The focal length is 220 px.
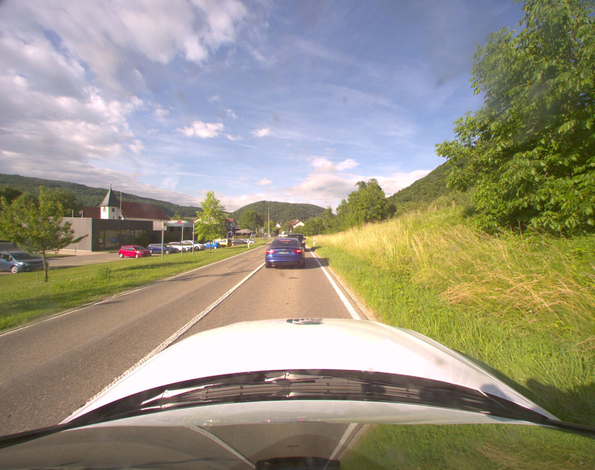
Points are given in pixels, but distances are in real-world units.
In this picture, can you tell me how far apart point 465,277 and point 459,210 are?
8.11 metres

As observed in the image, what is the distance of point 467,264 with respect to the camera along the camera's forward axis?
5.19 metres

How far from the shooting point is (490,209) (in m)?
6.98

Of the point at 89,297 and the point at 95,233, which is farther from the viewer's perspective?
the point at 95,233

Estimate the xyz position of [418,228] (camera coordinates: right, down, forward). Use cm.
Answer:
(654, -32, 1246)

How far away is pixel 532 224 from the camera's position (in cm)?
564

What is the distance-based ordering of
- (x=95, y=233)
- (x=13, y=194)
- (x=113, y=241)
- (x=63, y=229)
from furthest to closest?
(x=13, y=194)
(x=113, y=241)
(x=95, y=233)
(x=63, y=229)

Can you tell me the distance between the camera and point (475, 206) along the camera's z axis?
7410mm

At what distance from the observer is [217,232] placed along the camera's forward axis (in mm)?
30599

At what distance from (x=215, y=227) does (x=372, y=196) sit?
2398cm

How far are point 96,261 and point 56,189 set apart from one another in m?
61.9

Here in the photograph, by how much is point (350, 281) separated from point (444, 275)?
2.39 meters

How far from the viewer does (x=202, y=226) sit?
94.7ft

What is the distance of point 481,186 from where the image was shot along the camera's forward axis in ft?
25.5

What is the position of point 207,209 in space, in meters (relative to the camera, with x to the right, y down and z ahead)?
(-12.26, -3.17, 29.08)

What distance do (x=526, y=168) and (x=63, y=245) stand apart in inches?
739

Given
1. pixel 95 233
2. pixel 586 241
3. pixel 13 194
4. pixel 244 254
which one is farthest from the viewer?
pixel 13 194

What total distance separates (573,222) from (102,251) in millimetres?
47658

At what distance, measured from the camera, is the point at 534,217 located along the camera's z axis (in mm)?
5670

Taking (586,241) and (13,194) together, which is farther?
(13,194)

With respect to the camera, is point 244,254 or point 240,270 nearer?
point 240,270

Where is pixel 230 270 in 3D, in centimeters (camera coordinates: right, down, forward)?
(-309, 156, 961)

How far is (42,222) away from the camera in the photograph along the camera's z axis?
10.4 metres
